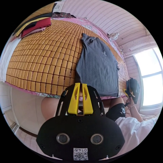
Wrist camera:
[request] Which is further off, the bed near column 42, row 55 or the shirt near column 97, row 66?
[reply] The shirt
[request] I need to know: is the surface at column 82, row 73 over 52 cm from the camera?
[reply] No
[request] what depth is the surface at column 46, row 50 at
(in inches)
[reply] Roughly 7.4 in
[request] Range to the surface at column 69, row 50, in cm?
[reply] Roughly 24.7 cm
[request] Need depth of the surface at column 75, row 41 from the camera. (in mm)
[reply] Roughly 283 mm
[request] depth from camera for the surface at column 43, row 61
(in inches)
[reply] Roughly 7.0 in
